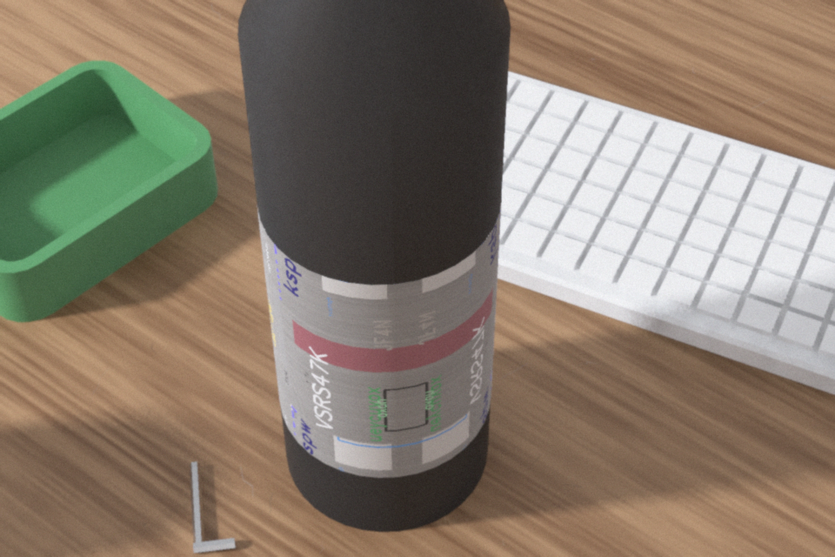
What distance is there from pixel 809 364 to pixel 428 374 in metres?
0.205

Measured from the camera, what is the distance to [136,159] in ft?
2.558

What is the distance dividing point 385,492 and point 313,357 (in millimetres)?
82

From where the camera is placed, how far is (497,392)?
68.2 cm

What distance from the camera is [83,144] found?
30.99 inches

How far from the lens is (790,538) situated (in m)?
0.631

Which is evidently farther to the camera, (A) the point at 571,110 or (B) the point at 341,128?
(A) the point at 571,110

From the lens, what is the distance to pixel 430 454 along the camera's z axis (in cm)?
59.9

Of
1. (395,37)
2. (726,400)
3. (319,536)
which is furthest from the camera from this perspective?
(726,400)

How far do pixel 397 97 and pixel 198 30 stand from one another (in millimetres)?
420

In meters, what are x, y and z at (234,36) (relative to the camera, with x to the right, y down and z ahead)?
(-0.103, -0.136, 0.851)

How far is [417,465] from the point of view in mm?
601

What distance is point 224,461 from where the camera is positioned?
2.158 feet

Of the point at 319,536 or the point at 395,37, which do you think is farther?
the point at 319,536

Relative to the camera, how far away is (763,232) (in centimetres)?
72.5

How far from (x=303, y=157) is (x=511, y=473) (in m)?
0.223

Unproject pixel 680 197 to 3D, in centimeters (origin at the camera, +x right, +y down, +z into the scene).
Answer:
(12.8, -3.9, 74.0)
